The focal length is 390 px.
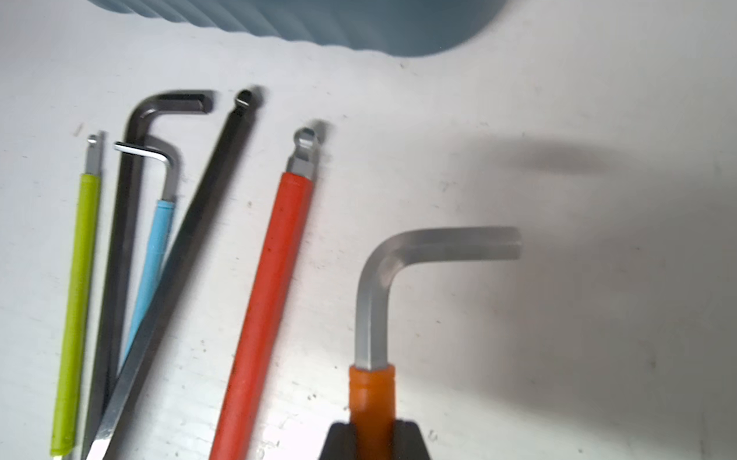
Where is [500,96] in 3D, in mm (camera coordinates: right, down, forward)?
(53, -50, 157)

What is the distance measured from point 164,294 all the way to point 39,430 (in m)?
0.095

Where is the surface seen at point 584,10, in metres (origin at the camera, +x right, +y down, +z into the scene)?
(0.086, -0.081, 0.153)

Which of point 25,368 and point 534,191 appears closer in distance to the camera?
point 534,191

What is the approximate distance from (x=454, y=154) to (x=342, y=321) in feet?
0.258

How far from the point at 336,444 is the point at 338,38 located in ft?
0.451

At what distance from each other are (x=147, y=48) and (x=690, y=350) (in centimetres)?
26.3

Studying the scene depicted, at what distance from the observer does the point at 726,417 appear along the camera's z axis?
0.133 m

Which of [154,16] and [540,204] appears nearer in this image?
[540,204]

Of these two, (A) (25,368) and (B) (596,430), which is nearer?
(B) (596,430)

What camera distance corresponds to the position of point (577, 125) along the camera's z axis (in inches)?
5.91

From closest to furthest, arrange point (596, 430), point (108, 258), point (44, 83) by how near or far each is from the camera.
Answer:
point (596, 430)
point (108, 258)
point (44, 83)

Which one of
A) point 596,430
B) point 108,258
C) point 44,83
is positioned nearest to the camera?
point 596,430

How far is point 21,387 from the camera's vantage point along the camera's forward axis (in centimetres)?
19.5

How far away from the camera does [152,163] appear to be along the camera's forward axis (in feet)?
0.624

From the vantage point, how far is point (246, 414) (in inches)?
6.31

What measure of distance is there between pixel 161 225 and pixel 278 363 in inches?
3.17

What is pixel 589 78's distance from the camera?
150mm

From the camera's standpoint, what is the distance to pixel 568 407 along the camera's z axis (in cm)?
14.4

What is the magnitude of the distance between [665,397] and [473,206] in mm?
90

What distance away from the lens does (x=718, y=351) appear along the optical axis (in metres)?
0.135

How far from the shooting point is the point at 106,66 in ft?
0.658

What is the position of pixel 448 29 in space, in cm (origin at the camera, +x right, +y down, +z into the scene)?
(3.0, -6.9, 14.3)
